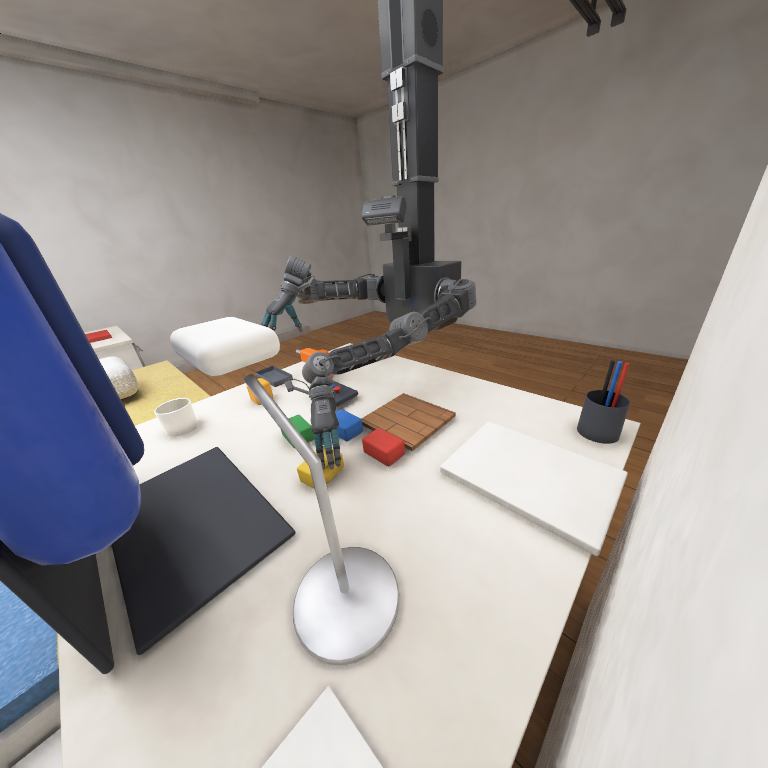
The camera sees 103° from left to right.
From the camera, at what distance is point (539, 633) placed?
0.454m

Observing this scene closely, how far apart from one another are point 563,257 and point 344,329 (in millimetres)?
2901

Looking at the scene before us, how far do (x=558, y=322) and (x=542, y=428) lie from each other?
122.51 inches

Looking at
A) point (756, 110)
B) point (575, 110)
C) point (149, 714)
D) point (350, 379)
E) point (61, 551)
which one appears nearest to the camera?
point (61, 551)

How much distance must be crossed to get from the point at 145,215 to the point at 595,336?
15.596ft

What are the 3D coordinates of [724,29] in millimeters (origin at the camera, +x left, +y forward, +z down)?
(-2312, 2064, -2408)

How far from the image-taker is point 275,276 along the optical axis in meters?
4.048

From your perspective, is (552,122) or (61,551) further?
(552,122)

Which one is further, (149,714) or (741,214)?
(741,214)

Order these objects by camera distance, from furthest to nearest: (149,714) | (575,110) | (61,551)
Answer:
(575,110), (149,714), (61,551)

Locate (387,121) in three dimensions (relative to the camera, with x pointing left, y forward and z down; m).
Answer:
(-0.046, 3.980, -3.438)

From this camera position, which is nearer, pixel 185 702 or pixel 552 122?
pixel 185 702

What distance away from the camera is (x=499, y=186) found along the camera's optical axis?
132.37 inches

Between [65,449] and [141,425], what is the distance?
3.033ft

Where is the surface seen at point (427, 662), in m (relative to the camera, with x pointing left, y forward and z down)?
(-0.062, 0.434, 0.398)

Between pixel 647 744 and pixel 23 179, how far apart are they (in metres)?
4.133

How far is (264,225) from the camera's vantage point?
12.402 ft

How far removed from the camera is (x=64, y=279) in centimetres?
270.1

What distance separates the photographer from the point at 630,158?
8.510 feet

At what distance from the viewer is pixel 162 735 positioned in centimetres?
39.1

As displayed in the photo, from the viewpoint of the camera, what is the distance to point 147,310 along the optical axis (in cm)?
317.6

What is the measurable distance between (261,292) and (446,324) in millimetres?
3370

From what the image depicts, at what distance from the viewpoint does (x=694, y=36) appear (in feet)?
7.069
